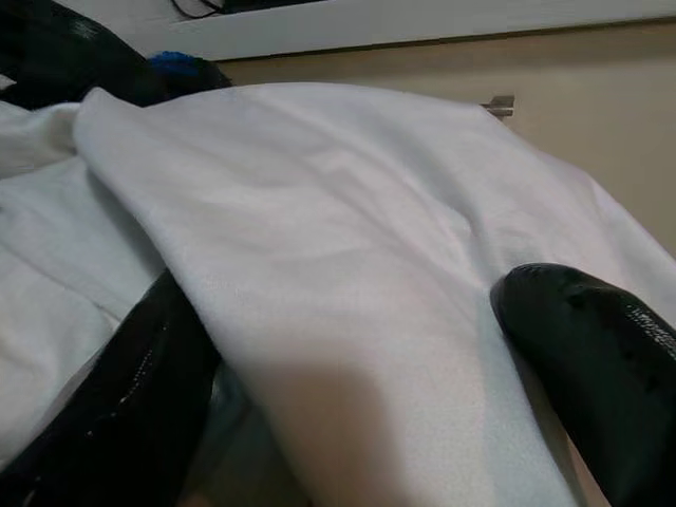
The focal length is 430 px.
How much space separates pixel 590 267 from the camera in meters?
0.112

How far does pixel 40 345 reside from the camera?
80 millimetres

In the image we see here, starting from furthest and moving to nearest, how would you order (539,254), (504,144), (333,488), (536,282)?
(504,144) > (539,254) > (536,282) > (333,488)

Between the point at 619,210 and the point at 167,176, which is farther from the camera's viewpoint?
the point at 619,210

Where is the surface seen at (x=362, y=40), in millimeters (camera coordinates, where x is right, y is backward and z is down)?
(24, -351, -170)

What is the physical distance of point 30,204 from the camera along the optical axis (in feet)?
0.339

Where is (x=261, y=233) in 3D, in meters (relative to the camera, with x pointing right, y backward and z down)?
(-0.014, -0.084, -0.003)

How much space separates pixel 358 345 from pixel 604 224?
0.341 feet

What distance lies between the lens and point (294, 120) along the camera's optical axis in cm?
12.9

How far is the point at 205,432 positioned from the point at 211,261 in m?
0.030

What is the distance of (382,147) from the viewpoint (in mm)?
127

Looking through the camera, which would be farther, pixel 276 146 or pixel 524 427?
pixel 276 146

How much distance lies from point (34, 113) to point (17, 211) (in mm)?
38

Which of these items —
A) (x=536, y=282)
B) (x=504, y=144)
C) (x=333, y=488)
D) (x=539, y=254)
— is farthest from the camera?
(x=504, y=144)

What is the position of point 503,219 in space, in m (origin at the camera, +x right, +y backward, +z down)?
(0.045, -0.113, -0.007)

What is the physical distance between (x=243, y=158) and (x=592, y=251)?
0.096 metres

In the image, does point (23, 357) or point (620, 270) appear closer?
point (23, 357)

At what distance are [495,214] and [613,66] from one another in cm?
29.1

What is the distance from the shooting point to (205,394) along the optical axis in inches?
2.89

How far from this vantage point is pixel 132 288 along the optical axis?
92mm

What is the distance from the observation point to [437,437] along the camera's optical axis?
68mm

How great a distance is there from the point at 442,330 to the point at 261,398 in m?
0.036

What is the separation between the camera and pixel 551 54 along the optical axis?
32.5 cm
